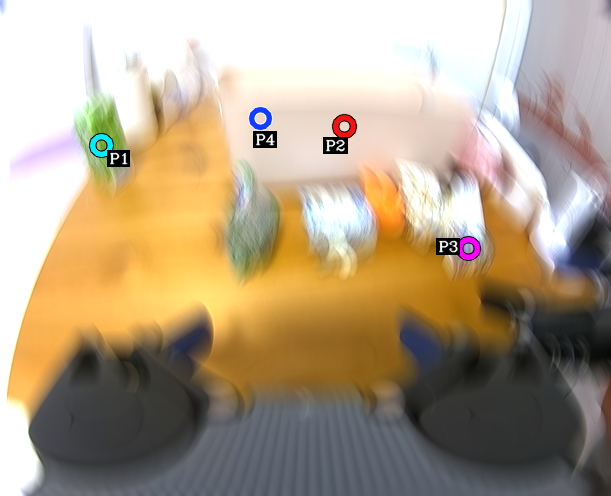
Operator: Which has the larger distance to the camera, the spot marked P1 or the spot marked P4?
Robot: the spot marked P1
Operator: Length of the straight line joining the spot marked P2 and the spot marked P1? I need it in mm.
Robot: roughly 291 mm
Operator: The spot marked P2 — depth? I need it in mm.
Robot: roughly 241 mm
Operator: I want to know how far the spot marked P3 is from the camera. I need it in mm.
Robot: roughly 240 mm
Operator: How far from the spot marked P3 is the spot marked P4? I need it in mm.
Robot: roughly 222 mm
